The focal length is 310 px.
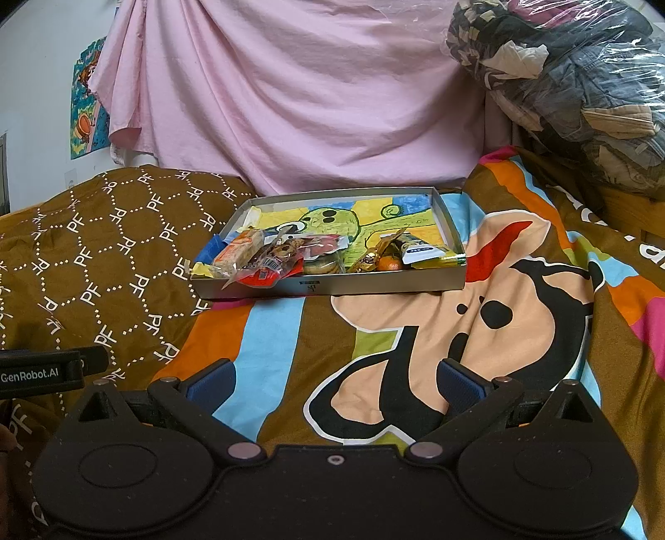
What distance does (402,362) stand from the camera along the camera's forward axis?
29.3 cm

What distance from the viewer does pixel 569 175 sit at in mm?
411

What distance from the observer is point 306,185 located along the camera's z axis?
593 millimetres

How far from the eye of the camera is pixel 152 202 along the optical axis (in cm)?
44.7

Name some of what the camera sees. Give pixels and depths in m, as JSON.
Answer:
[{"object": "striped cover", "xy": [415, 324], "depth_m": 0.340}, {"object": "tray", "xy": [333, 286], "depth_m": 0.362}, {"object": "pink sheet", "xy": [290, 92], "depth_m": 0.551}]

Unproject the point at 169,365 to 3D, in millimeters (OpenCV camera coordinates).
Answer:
(-178, 85, 290)

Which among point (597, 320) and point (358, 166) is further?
point (358, 166)

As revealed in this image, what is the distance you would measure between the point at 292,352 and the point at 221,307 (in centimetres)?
12.5

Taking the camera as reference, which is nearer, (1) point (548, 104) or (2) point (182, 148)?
(1) point (548, 104)

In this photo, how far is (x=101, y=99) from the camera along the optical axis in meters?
0.47

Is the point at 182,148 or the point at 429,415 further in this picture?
the point at 182,148

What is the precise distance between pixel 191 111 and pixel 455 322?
0.64 m

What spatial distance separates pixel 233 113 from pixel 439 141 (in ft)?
1.44

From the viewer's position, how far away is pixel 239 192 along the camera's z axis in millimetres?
562

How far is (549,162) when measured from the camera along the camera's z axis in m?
0.43

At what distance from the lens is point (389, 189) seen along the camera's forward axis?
1.739 feet

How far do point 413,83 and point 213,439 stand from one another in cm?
70.9

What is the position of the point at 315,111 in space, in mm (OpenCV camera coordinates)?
(-42, -355, 563)
